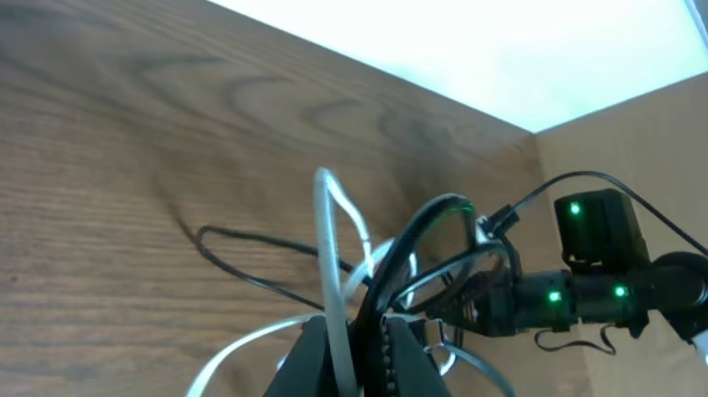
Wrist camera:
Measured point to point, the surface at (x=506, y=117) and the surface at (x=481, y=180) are 0.20m apart.
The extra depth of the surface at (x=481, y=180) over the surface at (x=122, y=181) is 0.44m.
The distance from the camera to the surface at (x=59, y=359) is 0.31m.
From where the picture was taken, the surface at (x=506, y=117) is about 0.92m away.
